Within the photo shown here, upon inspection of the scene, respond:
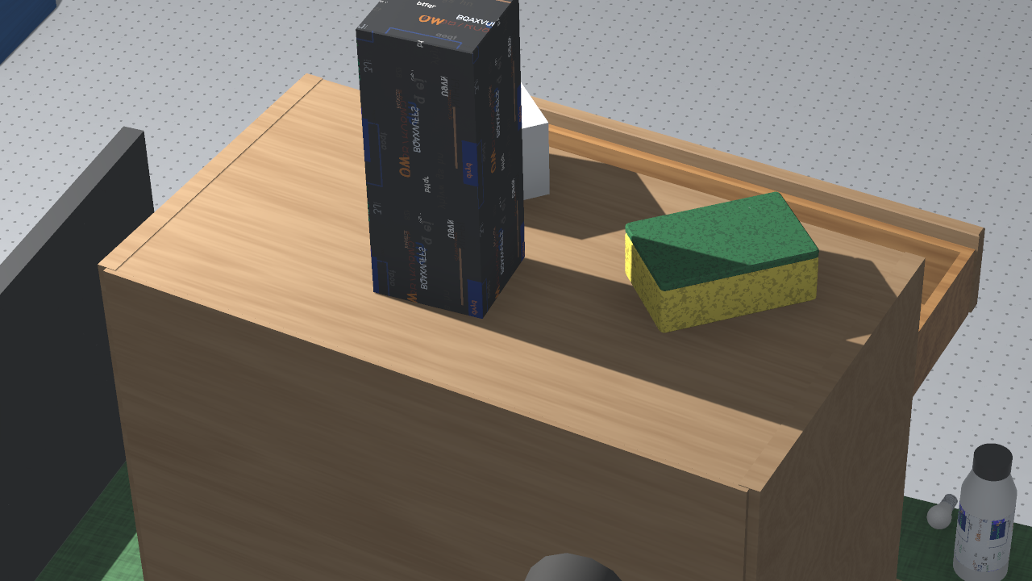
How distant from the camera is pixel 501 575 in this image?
172.6 cm

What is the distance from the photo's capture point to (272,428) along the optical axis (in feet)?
5.768

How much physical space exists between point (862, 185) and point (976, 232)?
1.783m

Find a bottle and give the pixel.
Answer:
(986,516)

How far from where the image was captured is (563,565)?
5.103 ft

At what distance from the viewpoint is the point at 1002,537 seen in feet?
6.976

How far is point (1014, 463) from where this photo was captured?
3.256m

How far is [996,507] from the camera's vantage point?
2.104 metres

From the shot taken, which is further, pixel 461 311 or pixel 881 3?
pixel 881 3

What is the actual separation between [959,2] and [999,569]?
2060 mm

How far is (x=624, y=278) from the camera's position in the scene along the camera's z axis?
5.695ft

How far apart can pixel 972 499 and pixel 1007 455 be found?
0.044 meters

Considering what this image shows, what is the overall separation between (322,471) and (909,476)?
160.4 cm

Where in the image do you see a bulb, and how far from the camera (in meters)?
[942,512], 2.195 meters

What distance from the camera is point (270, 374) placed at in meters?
1.728

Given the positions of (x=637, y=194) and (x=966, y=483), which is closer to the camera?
(x=637, y=194)

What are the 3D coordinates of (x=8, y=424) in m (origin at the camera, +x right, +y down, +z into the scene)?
(-0.418, 0.111, 2.220)

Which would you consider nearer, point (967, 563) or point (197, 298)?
point (197, 298)

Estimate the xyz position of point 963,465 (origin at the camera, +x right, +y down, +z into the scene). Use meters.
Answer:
(0.541, 0.211, 3.256)
